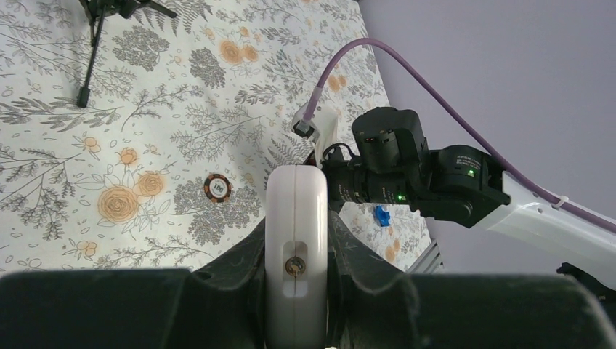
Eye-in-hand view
Can you tell how far the chip located at [216, 187] is from the camera? I need it in centimeters. Leave out the unit.
42.4
I'd like to know the width of the chip located at [216, 187]. I need it in centimeters. Leave out the unit.
3.9
